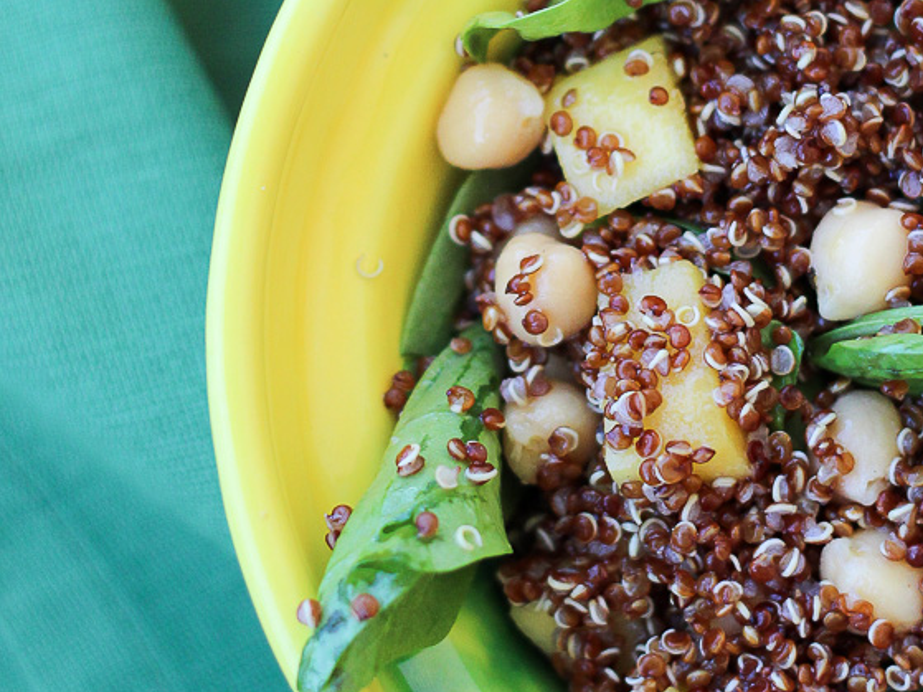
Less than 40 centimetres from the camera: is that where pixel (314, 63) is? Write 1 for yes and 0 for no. 1
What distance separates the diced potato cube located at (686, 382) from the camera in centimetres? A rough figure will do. approx. 19 centimetres
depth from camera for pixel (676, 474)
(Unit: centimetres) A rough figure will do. approx. 18 centimetres
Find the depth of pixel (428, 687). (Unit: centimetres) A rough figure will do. approx. 19 centimetres
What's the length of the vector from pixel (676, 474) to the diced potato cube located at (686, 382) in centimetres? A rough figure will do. approx. 1 centimetre
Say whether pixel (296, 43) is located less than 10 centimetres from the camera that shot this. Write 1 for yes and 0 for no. 0
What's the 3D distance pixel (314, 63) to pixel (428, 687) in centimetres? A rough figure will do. approx. 6 centimetres
